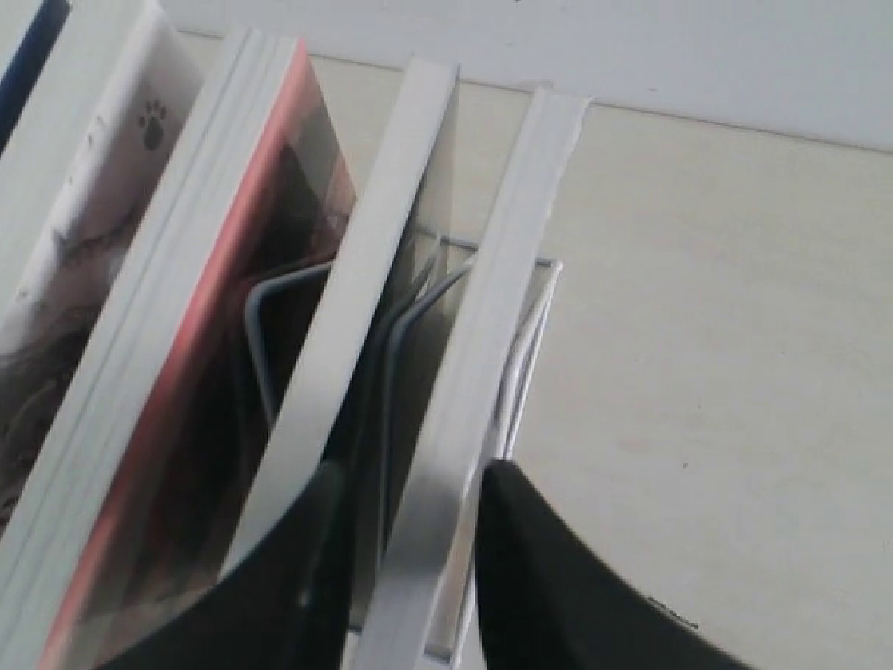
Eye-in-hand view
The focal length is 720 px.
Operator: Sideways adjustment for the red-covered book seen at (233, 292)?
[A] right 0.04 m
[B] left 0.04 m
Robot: [B]
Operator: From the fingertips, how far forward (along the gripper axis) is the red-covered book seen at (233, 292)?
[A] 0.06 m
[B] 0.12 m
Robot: [A]
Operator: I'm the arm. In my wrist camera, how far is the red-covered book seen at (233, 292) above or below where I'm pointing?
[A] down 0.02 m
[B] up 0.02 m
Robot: [B]
